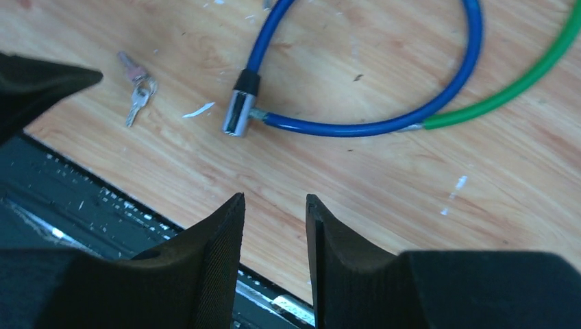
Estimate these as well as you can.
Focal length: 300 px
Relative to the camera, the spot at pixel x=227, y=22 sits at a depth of 0.284 metres.
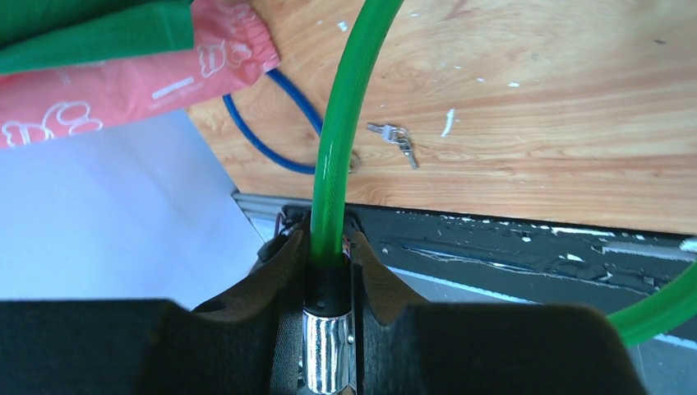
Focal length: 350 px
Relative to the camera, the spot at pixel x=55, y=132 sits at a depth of 0.303 metres.
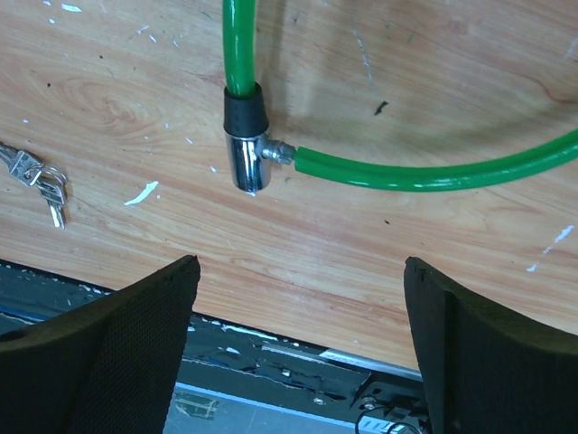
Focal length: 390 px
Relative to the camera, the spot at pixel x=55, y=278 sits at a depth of 0.326 metres.
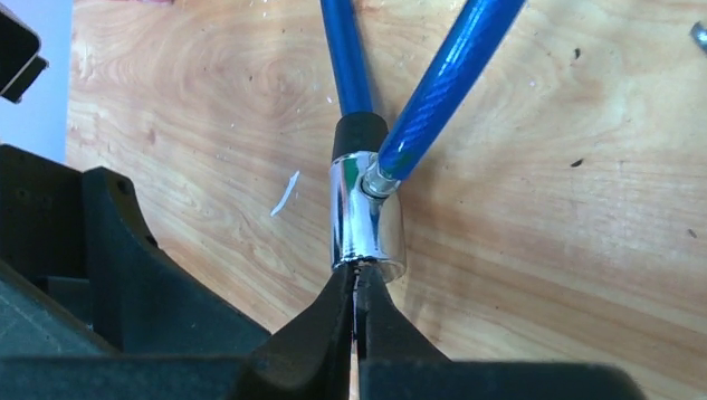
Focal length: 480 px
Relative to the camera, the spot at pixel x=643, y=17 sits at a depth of 0.121 metres.
